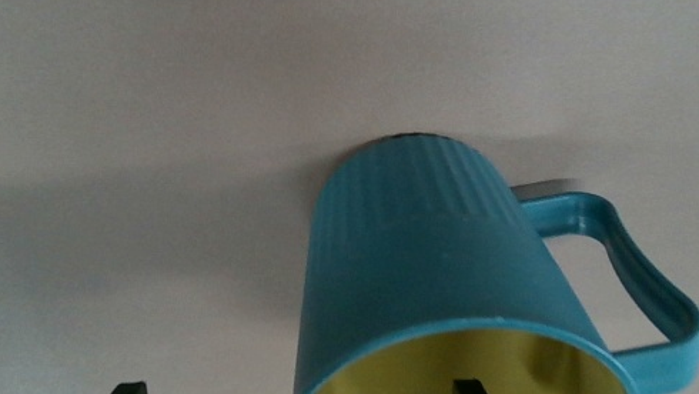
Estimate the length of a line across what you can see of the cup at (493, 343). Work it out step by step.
Physical span ≈ 9.7 cm
Opposite edges: (302, 320), (697, 369)
Apparent span = √((697 − 302)² + (369 − 320)²) = 398 px
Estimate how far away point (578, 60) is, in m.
0.177
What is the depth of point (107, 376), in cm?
24.8
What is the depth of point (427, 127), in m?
0.188
